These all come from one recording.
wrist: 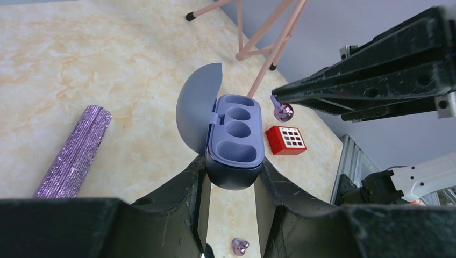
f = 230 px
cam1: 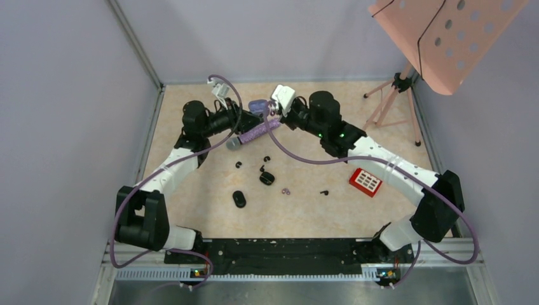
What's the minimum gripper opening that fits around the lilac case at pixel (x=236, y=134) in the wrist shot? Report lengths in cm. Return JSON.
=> {"estimate_cm": 6.1}
